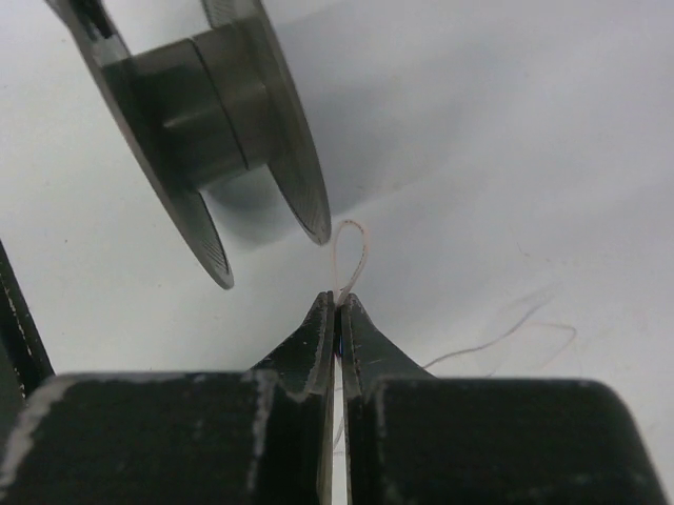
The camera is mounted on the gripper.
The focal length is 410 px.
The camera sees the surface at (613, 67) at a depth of 0.386 m.
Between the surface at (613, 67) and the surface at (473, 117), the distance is 0.148 m.
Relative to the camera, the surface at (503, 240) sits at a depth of 0.367 m.
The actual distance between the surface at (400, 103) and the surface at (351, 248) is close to 0.136 m.
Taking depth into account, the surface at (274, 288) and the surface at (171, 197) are 0.169 m apart.
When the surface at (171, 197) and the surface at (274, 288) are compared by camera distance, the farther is the surface at (274, 288).
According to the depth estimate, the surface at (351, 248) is 0.355 m from the camera.
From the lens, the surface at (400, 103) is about 0.366 m away.
